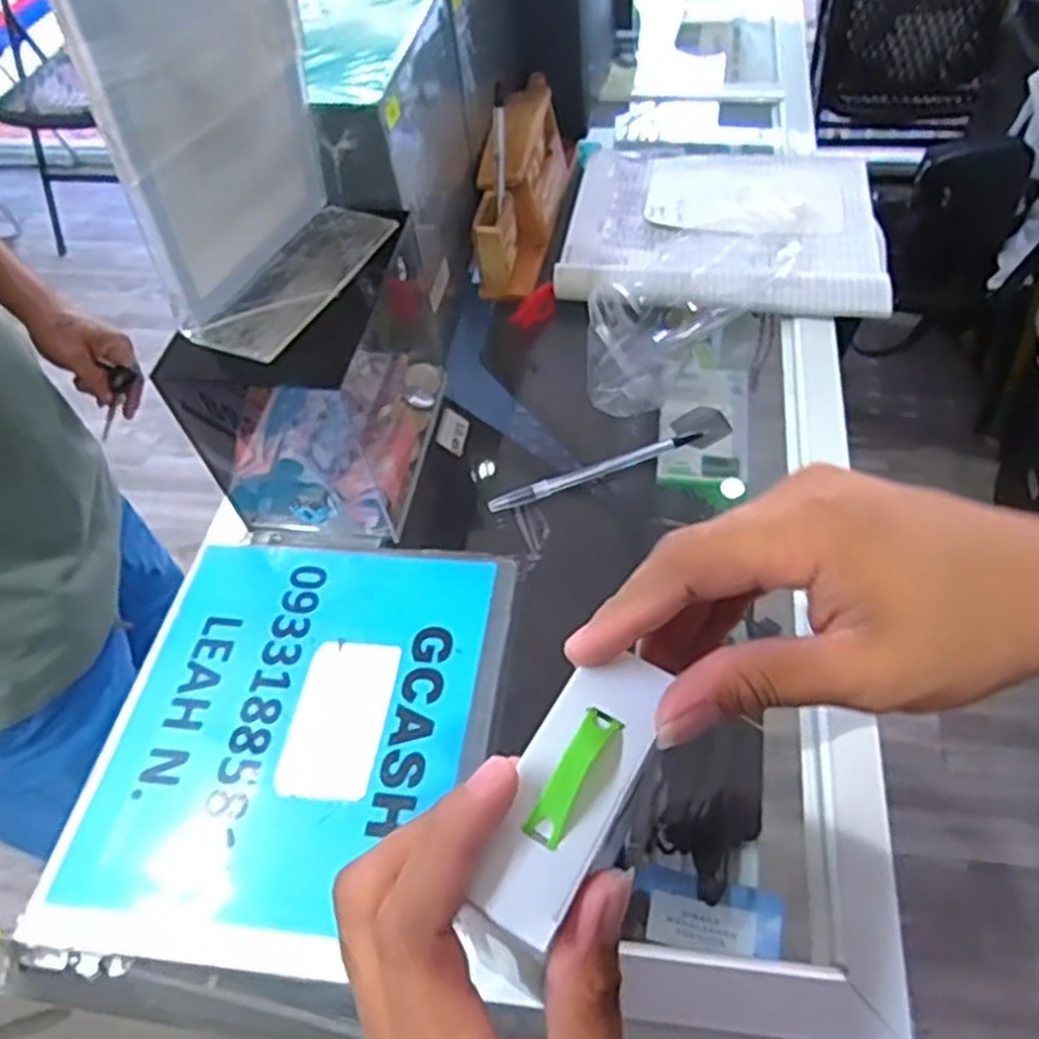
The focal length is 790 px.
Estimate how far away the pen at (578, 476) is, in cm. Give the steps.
Opposite edges: (488, 509), (686, 440)
Actual size parallel to the image plane ≈ 14.0 cm
Apparent size = √((686 − 488)² + (509 − 440)²) = 210 px
Distance from the camera = focal length × actual size / apparent size = 790 × 14.0 / 210 = 52.7 cm
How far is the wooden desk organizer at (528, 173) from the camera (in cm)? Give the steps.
Opposite edges: (543, 73), (484, 299)
Actual size parallel to the image plane ≈ 19.6 cm
Apparent size = √((543 − 484)² + (299 − 73)²) = 234 px
Distance from the camera = focal length × actual size / apparent size = 790 × 19.6 / 234 = 66.2 cm
